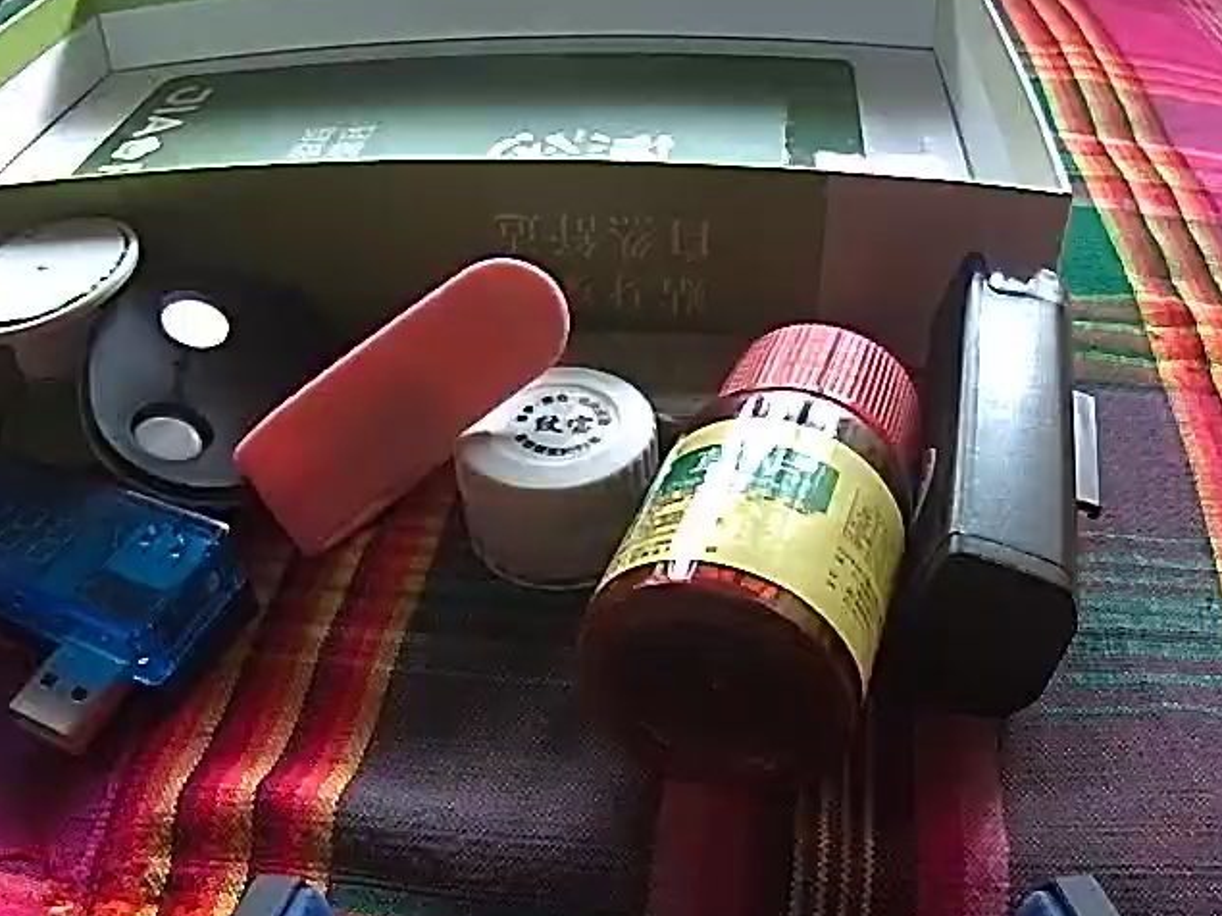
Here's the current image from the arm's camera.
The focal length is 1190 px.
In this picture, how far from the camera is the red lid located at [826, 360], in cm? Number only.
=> 14.7
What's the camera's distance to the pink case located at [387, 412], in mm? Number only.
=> 149
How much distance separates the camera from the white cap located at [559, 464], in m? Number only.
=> 0.149
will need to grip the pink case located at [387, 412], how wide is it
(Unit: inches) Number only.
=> 0.7
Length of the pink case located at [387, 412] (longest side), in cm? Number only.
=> 4.8
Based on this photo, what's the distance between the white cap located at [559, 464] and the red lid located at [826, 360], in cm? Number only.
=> 3.6
